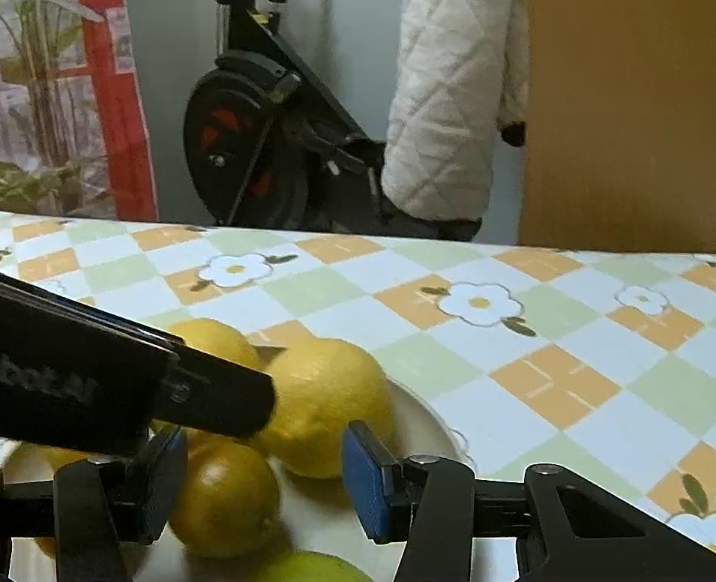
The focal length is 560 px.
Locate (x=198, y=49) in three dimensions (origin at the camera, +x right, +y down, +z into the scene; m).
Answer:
(-0.443, -0.710, 1.478)

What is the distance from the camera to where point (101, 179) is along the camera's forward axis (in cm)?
107.0

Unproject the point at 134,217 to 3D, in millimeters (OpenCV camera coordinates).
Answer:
(-489, -165, 1161)

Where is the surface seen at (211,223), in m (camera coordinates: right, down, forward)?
(-0.427, -0.201, 1.595)

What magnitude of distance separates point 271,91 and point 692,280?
0.971m

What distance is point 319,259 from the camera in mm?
420

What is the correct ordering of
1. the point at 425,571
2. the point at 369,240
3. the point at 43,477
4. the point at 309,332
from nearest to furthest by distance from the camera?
the point at 425,571, the point at 43,477, the point at 309,332, the point at 369,240

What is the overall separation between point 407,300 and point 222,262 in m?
0.149

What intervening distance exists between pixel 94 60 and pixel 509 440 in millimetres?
1078

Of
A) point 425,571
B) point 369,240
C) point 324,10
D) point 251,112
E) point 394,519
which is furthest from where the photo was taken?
point 324,10

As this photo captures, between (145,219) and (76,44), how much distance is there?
42.5 cm

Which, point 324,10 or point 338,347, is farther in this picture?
point 324,10

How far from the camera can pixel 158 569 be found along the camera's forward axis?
0.590 ft

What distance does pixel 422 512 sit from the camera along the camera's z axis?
8.1 centimetres

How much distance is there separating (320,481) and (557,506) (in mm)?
161

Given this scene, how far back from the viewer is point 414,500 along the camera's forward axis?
9.7 cm

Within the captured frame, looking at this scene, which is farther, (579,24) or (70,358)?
(579,24)

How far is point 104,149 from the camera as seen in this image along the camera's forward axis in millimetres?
1056

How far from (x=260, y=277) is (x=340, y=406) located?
215 millimetres

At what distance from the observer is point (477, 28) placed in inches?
25.37

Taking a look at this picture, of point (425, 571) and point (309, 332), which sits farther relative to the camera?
point (309, 332)

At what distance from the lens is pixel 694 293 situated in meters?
0.365

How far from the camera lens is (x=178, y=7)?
138.7 cm
